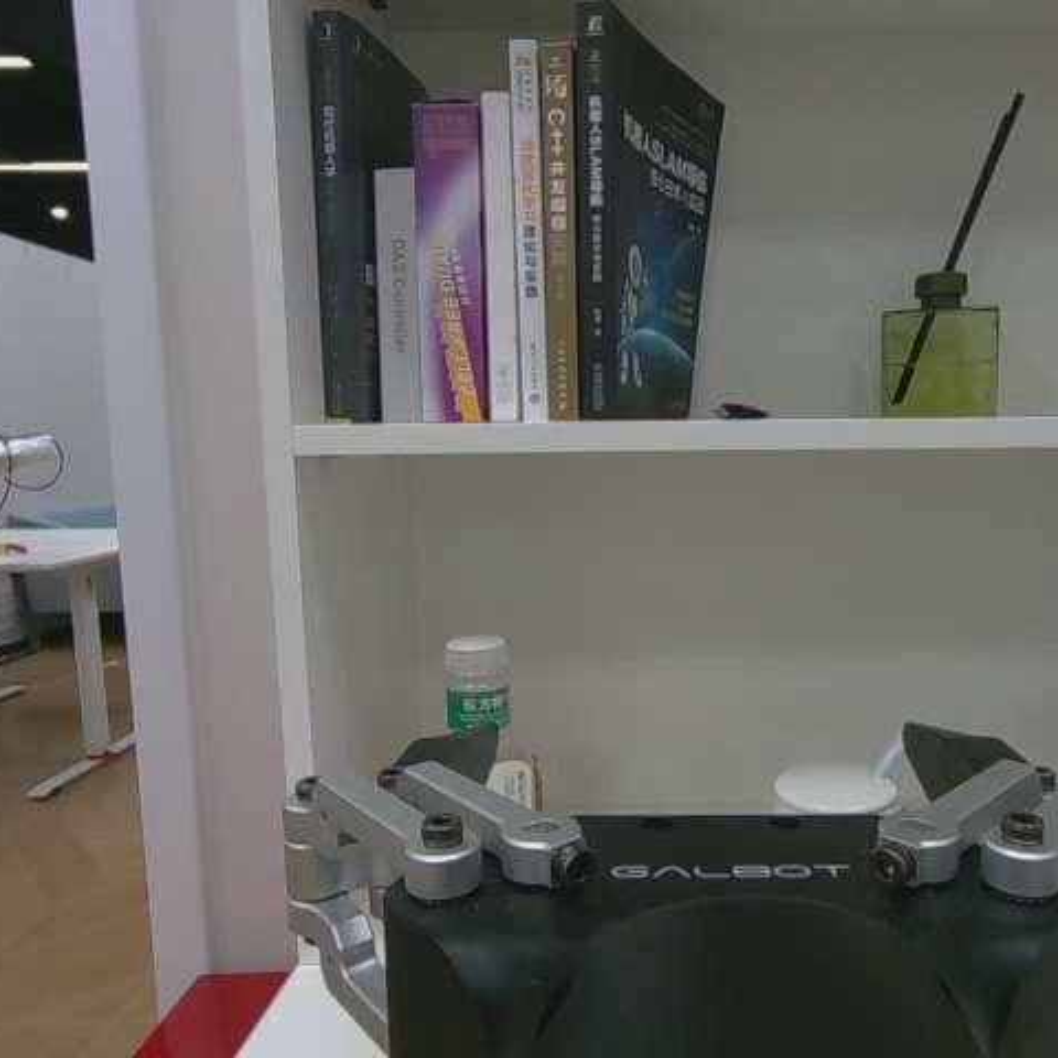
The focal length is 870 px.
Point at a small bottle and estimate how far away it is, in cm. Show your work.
Pixel: (481, 671)
Edges: (448, 684), (508, 681)
Size in pixels = √((508 − 448)² + (684 − 681)²) = 60 px
Real size ≈ 3.8 cm
Distance = focal length × real size / size in pixels = 870 × 3.8 / 60 = 55.1 cm
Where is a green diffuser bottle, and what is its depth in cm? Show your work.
Pixel: (942, 380)
Edges: (882, 343), (997, 343)
Size in pixels = 997 − 882 = 115 px
Real size ≈ 8.7 cm
Distance = focal length × real size / size in pixels = 870 × 8.7 / 115 = 65.8 cm
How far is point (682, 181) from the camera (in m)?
0.660
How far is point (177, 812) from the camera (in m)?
0.800
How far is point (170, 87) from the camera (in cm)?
72.6
